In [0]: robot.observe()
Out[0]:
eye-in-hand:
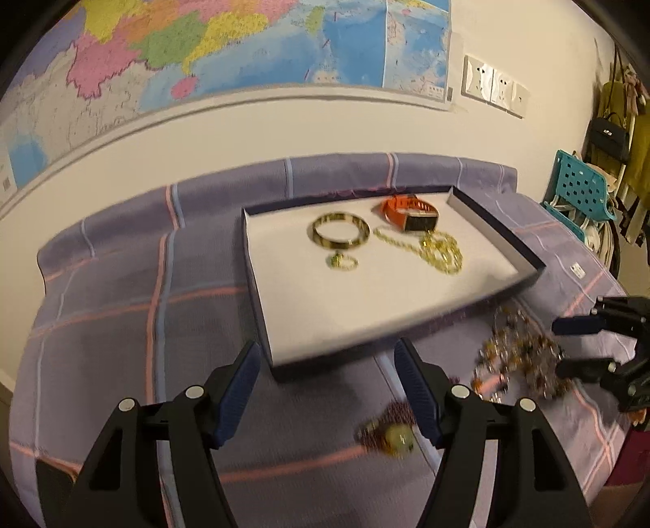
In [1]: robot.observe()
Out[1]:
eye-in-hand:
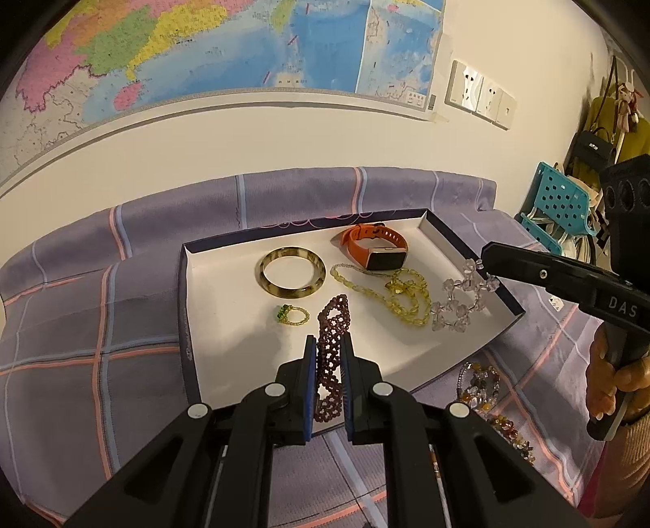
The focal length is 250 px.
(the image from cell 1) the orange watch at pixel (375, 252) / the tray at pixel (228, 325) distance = 0.149 m
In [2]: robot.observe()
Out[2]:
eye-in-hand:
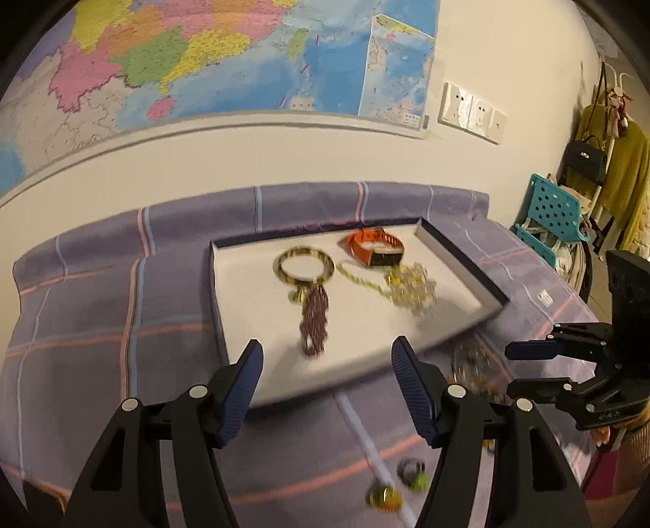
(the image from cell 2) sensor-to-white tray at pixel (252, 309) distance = 0.225 m
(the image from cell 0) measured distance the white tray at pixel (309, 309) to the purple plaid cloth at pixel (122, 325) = 0.176 m
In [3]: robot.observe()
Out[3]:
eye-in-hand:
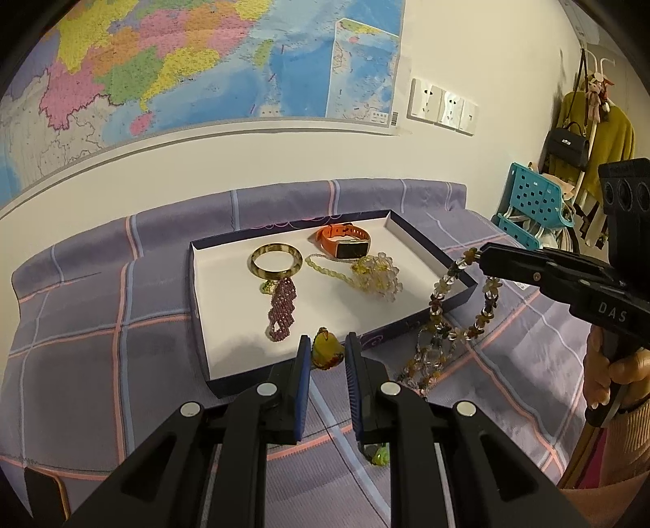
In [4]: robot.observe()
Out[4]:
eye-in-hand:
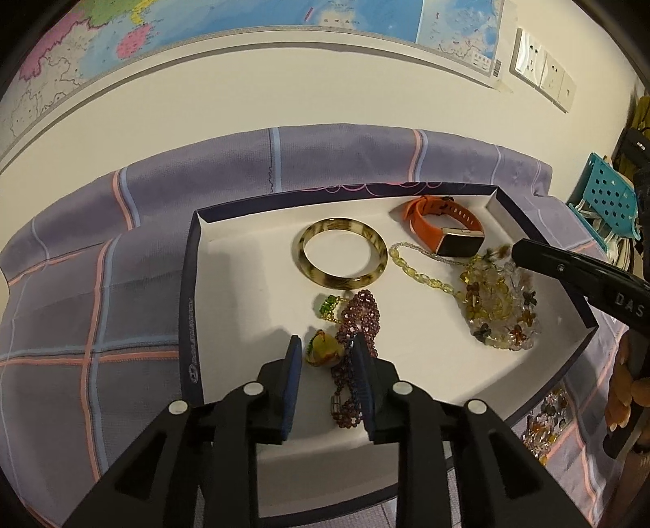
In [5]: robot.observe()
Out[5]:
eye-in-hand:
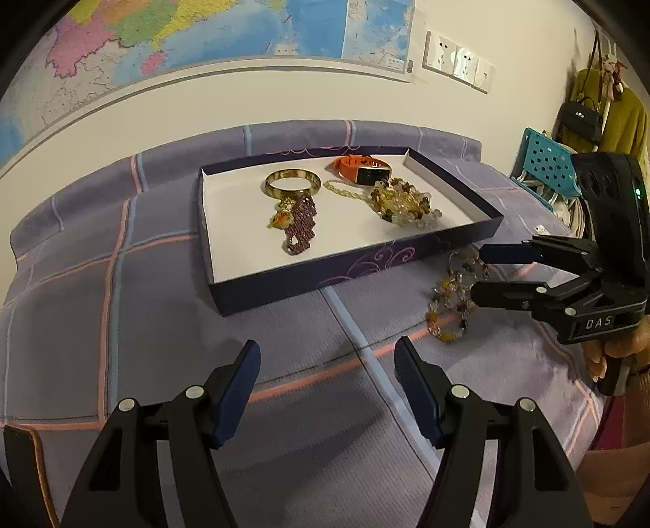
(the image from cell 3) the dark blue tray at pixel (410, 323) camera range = 0.227 m
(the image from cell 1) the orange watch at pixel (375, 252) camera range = 0.235 m
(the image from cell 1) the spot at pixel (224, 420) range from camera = 0.069 m
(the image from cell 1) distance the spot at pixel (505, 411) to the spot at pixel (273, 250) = 0.275 m
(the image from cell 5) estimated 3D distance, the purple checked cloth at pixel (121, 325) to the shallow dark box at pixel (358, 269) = 0.180 m
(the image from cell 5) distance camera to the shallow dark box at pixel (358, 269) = 0.175 m
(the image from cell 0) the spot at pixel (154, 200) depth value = 0.272 m
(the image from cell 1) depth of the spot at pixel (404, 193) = 0.385 m
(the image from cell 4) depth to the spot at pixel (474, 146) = 0.272 m
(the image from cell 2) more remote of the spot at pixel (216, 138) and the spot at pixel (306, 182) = the spot at pixel (306, 182)
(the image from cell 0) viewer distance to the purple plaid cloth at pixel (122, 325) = 0.168 m
